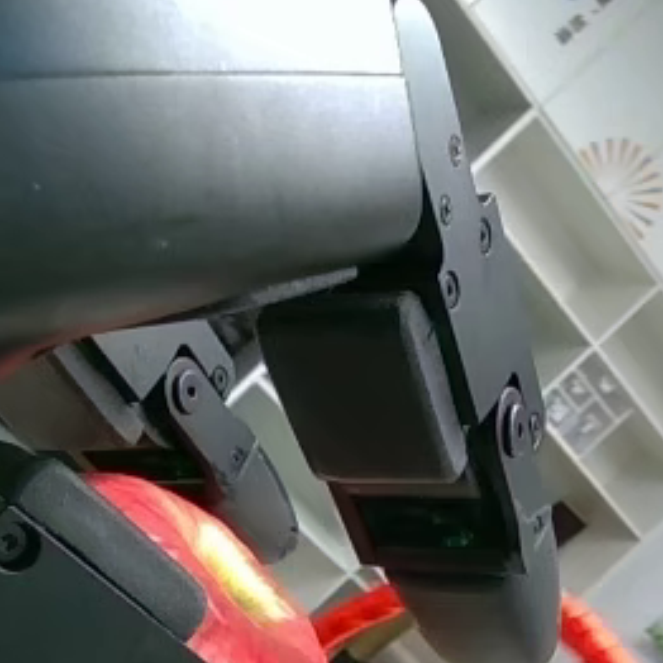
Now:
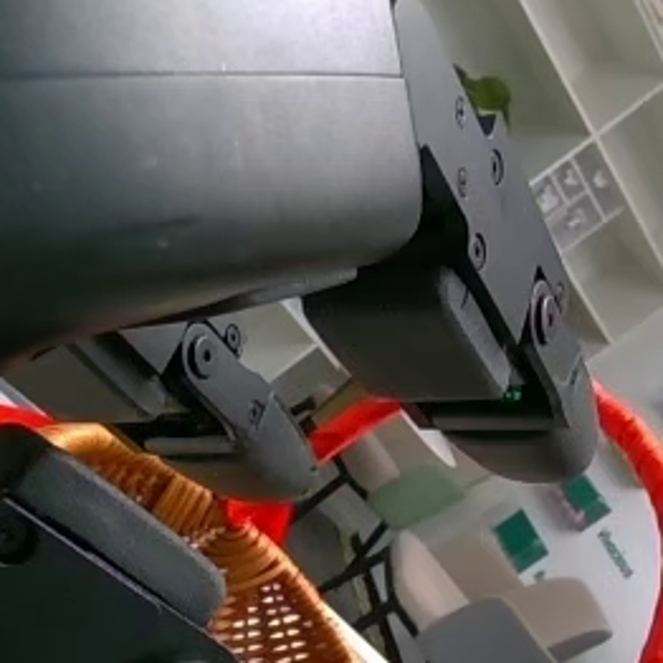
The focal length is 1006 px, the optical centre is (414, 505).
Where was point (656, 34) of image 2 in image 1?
[638, 247]
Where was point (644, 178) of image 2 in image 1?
[648, 378]
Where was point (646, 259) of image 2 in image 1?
out of view
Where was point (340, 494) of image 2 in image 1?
out of view
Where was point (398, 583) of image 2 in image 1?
out of view
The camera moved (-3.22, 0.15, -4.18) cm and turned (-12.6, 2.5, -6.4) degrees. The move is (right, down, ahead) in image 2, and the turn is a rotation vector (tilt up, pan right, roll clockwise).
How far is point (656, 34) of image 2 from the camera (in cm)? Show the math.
In image 1: (638, 247)
Lens distortion: small
Without the rotation = (638, 247) rotated by (12.6, -2.5, 6.4) degrees = (651, 25)
Parallax in y = 25 - 34 = -9 px, too small to triangulate
Estimated depth: about 347.7 cm
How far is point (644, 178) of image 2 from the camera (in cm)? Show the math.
In image 1: (648, 378)
Lens distortion: small
Without the rotation = (648, 378) rotated by (12.6, -2.5, 6.4) degrees = (639, 172)
Parallax in y = 172 - 178 = -6 px, too small to triangulate
Estimated depth: about 393.7 cm
